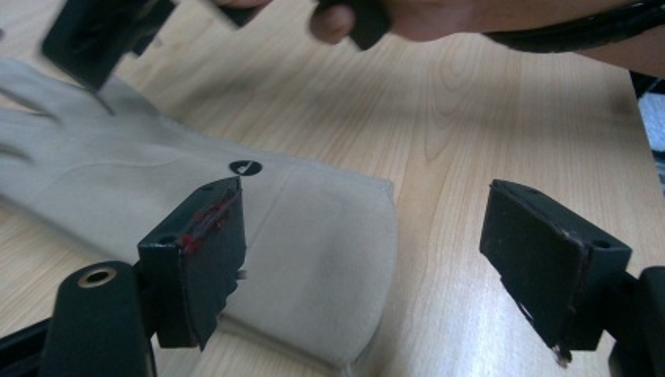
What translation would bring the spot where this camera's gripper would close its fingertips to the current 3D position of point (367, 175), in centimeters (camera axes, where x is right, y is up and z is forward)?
(1.0, 1.5, 8.2)

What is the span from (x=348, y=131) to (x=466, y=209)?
0.284ft

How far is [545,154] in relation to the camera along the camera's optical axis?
0.677ft

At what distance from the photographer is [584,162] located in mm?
203

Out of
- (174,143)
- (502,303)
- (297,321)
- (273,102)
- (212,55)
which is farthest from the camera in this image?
(212,55)

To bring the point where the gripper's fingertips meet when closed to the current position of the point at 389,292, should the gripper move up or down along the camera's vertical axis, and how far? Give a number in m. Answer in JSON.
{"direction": "down", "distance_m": 0.038}

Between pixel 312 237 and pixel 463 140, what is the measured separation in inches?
4.71

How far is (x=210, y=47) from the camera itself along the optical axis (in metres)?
0.283

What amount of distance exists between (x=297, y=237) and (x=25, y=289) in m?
0.123

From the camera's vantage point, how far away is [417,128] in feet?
0.728

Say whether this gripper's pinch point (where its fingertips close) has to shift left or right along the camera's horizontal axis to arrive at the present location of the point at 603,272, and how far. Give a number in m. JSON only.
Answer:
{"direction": "right", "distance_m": 0.043}

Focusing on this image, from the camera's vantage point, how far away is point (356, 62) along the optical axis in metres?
0.271

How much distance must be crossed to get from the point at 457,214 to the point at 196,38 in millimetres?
259

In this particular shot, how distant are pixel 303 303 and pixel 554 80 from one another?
0.252 meters

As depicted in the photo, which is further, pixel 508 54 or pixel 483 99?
pixel 508 54

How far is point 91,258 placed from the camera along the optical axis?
160 millimetres

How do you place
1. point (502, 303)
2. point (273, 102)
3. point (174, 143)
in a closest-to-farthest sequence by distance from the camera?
point (502, 303) < point (174, 143) < point (273, 102)

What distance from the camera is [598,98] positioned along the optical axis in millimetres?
242

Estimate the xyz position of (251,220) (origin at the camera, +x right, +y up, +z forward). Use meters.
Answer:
(-0.039, -0.015, 0.165)

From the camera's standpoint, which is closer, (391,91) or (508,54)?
(391,91)

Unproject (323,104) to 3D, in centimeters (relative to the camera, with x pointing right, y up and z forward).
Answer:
(-0.6, 5.8, 23.6)

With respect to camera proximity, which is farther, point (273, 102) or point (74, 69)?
point (273, 102)

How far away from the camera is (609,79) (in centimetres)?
25.7

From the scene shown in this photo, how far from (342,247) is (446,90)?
15.6 centimetres

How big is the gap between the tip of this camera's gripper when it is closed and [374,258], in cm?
4.5

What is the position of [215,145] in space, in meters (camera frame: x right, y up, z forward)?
(-0.071, 0.027, 0.207)

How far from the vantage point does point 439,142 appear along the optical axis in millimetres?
213
